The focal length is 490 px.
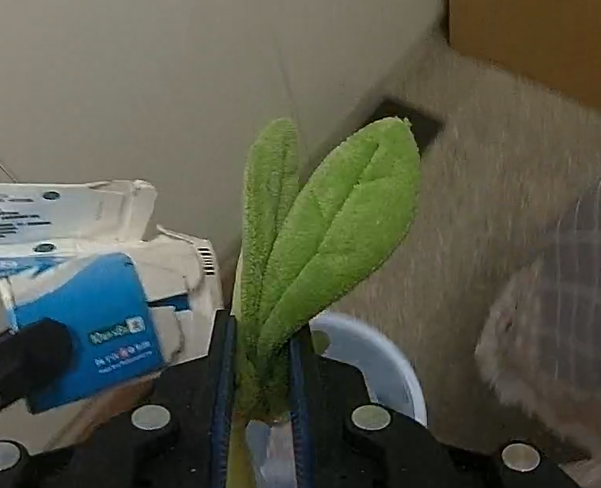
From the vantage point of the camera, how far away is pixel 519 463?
0.068 meters

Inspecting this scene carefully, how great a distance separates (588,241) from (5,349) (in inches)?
12.92

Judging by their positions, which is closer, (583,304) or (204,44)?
(583,304)

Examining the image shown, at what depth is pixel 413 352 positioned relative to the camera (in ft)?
2.433

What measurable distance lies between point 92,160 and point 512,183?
72.3 cm

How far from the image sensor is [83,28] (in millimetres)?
411

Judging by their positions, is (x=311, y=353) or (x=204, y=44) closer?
(x=311, y=353)

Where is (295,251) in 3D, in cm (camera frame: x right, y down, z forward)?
(-0.1, 0.2, 11.2)

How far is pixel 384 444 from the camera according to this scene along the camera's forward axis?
2.93 inches

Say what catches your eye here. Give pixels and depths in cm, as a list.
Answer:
- carton [92, 285]: 16.1 cm

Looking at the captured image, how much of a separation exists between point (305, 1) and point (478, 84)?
1.700 ft

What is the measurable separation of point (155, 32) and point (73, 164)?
171 mm

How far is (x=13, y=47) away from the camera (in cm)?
36.2

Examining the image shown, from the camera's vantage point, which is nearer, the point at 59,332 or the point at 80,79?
the point at 59,332

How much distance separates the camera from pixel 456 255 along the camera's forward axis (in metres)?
0.806

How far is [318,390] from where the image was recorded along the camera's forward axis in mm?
93

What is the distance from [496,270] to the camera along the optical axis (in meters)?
0.779

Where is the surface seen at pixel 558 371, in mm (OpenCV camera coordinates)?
(205, 104, 339)
